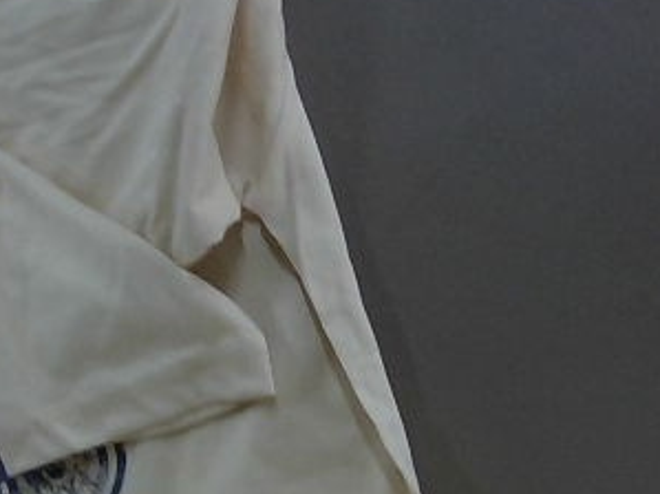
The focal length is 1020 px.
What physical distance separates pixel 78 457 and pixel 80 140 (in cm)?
11.1

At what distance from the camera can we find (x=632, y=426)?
32.3 cm

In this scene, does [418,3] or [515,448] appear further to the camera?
[418,3]

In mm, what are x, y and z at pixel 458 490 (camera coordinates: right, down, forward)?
(41, 79, 327)

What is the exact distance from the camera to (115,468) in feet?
1.13

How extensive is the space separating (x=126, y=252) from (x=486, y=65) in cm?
13.7

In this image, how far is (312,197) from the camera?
1.132ft

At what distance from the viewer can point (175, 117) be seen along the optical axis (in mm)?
356

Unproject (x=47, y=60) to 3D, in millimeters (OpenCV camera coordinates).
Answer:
(-101, -67, 365)

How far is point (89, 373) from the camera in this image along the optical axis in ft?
1.14

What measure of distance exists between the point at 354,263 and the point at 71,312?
9.9 centimetres

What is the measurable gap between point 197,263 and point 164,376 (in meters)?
0.04

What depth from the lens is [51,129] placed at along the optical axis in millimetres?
361

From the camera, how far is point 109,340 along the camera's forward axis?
1.143 ft

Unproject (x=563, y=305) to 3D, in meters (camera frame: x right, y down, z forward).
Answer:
(0.075, 0.019, 0.330)

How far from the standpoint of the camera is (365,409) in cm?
33.4

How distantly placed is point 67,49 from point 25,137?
35mm

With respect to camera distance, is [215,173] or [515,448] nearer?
[515,448]

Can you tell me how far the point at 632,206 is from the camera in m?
0.33

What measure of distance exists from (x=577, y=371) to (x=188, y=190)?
14.3 centimetres
